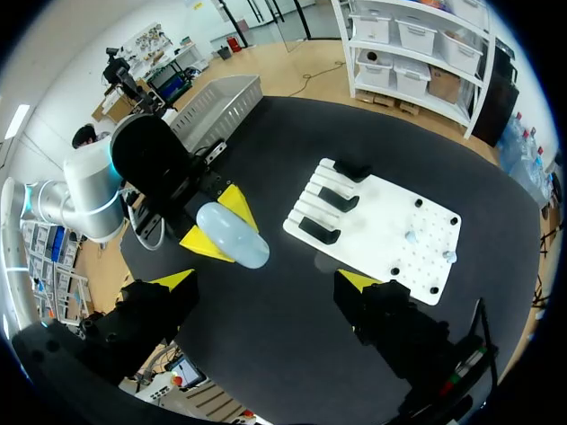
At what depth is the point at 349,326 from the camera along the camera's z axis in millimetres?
235

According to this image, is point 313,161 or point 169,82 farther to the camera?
point 169,82

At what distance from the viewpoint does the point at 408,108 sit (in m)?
1.157

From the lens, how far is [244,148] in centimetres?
43.3

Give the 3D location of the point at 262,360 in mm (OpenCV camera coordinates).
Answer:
(-30, 248, 244)

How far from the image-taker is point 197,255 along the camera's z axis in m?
0.356

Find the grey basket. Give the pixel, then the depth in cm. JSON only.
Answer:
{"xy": [213, 105], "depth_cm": 57.9}

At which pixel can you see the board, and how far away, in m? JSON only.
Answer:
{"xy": [375, 225], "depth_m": 0.275}

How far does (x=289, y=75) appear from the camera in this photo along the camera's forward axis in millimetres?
1864

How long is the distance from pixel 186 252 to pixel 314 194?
0.951 feet

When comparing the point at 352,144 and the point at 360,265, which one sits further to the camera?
the point at 352,144

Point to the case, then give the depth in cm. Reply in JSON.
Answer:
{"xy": [234, 235], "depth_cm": 10.5}

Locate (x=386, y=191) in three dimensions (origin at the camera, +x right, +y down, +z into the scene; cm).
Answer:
(17.6, -3.4, 28.8)

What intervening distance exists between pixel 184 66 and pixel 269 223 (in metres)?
4.405

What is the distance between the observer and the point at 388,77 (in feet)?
3.425

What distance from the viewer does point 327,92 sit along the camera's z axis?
1562mm

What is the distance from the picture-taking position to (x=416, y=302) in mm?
213

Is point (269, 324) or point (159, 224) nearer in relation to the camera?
point (269, 324)

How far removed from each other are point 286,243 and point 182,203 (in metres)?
0.187

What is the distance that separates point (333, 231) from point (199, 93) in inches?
24.85
